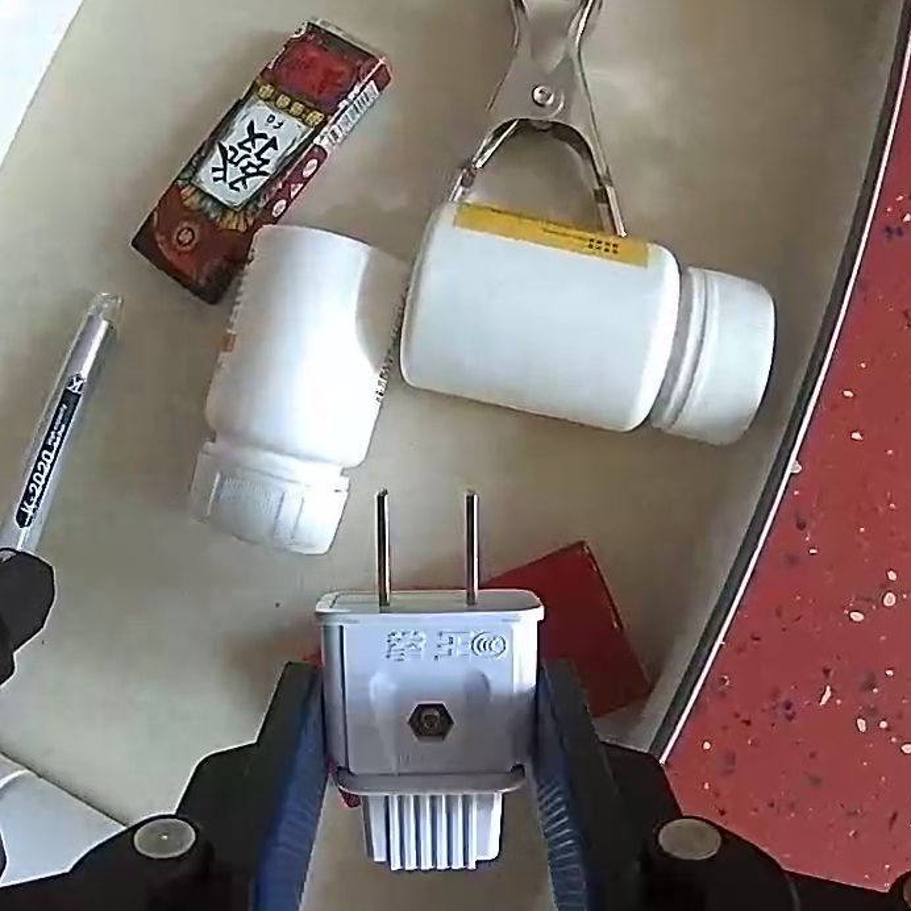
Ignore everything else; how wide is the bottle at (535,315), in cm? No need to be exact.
Approx. 3 cm.

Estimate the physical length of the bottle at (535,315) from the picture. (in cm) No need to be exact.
Approx. 6 cm.

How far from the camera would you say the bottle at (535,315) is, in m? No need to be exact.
Approx. 0.13 m.

